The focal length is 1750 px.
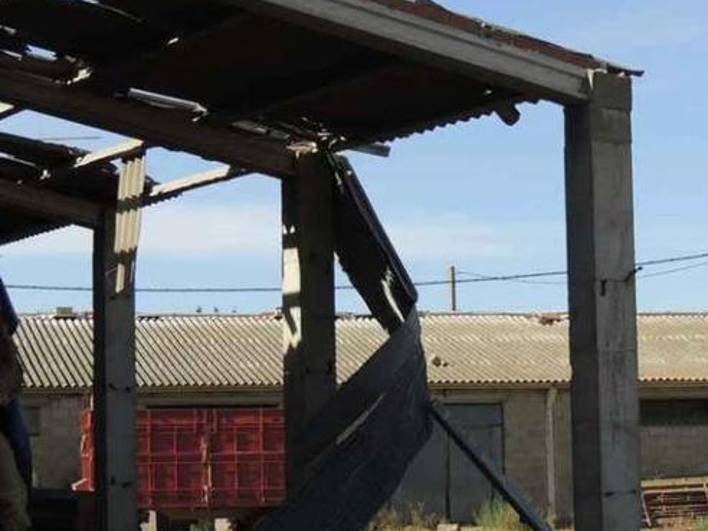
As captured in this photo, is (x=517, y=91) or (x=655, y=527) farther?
(x=655, y=527)

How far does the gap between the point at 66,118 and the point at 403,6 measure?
3.85 meters

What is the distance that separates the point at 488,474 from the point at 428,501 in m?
22.1

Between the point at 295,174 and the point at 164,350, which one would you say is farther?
the point at 164,350

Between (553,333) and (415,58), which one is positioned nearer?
(415,58)

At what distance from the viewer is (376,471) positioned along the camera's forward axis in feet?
41.4

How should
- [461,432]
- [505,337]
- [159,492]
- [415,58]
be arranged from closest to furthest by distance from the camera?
[415,58] → [461,432] → [159,492] → [505,337]

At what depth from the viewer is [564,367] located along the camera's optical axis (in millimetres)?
37151

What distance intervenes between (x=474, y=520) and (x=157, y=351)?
7.60m

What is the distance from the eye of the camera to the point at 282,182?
15.7 m

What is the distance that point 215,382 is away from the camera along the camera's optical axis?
34133 millimetres

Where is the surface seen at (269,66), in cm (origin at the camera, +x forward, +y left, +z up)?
(1296, 62, 147)

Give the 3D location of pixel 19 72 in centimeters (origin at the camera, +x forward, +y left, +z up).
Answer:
(1338, 255, 147)

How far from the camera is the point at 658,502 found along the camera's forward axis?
34.6 m

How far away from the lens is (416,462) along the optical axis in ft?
116

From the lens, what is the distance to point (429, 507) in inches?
1382

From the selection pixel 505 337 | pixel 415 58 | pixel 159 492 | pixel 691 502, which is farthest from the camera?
pixel 505 337

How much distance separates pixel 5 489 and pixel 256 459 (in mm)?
15731

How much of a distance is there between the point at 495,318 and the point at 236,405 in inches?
445

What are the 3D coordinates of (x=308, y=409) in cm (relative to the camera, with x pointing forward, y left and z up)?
(1529, 39, -125)

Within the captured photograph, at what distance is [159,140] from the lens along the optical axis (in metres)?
14.4

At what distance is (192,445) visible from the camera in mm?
29613

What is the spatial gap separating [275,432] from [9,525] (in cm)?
1605
